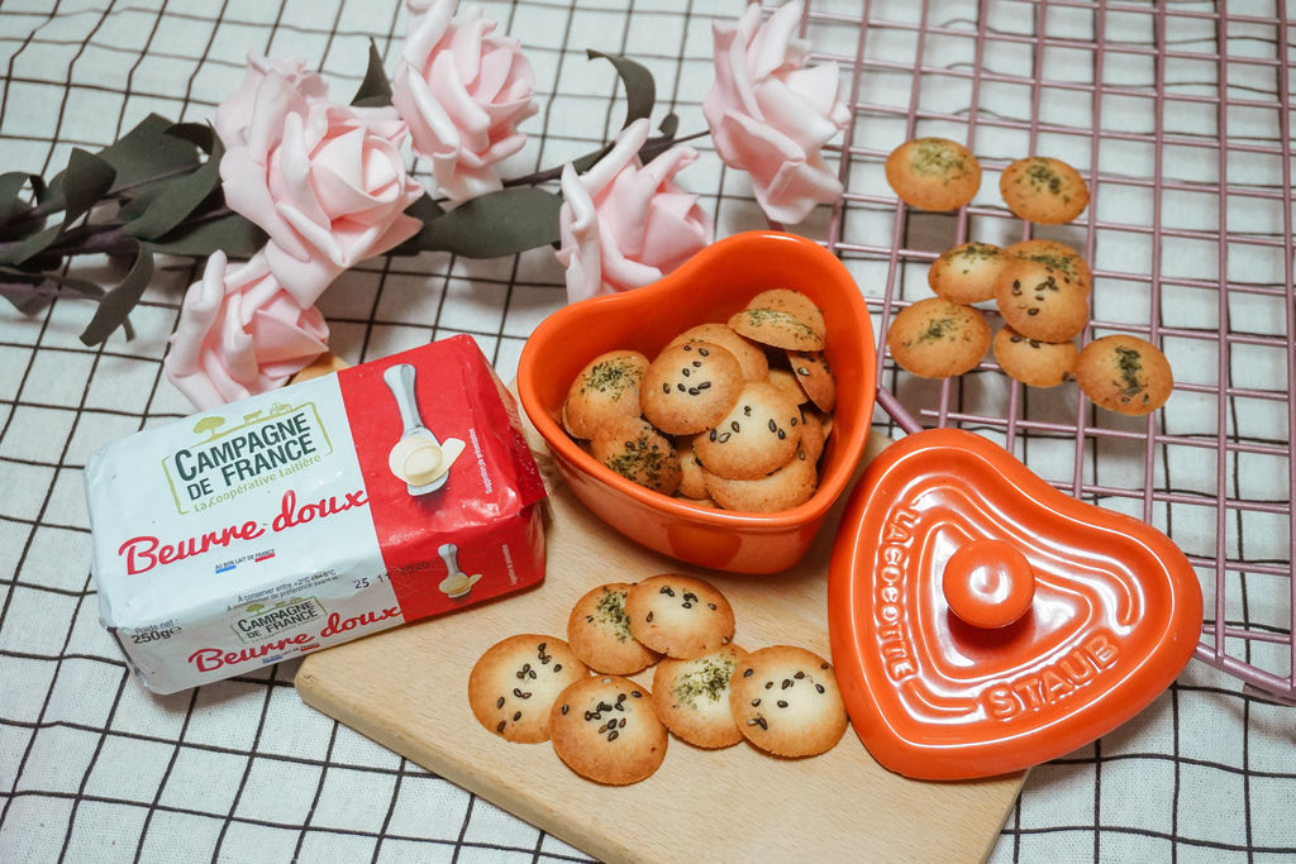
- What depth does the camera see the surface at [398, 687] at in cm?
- 45.2 cm
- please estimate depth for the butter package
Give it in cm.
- 43.0 cm
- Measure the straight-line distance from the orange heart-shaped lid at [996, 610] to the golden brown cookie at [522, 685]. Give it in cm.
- 12.2 cm
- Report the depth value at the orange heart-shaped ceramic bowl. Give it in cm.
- 46.0 cm
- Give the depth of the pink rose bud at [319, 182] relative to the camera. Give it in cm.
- 45.1 cm
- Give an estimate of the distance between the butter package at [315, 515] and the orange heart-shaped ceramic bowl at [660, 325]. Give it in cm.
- 10.4 cm
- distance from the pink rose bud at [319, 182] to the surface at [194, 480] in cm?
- 8.4 cm
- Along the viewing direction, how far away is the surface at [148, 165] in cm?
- 50.9 cm
